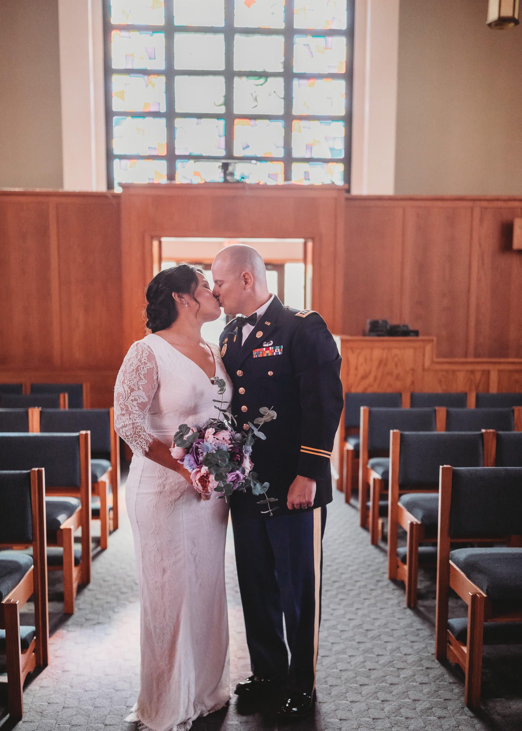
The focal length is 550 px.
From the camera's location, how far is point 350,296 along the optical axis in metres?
6.84

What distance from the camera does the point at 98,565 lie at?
342 centimetres

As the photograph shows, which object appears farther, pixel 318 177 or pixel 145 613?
pixel 318 177

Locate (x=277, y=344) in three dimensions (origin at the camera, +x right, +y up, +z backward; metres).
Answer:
(0.06, 0.07, -2.00)

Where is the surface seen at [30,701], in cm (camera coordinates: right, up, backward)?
(-90, -131, -215)

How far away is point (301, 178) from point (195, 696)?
784 cm

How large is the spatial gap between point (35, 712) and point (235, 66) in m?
8.71

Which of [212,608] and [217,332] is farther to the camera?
[217,332]

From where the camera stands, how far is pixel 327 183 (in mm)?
7691

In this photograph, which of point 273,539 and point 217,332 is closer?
point 273,539

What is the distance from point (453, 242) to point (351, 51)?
3.79m

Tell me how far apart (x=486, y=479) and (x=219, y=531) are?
3.84ft

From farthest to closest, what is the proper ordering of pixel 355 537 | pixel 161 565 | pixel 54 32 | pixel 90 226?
pixel 54 32 > pixel 90 226 > pixel 355 537 > pixel 161 565

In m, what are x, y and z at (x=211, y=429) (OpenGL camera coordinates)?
(-0.15, -0.19, -1.66)

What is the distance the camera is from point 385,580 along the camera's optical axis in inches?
127

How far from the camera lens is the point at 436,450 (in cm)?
313

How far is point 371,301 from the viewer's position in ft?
22.5

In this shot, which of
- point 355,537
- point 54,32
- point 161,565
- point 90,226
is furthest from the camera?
point 54,32

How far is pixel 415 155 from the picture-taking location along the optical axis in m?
8.30

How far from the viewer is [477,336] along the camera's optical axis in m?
6.94

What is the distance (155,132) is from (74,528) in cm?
712

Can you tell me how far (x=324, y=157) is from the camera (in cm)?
860

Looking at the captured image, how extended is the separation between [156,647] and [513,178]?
8.60m
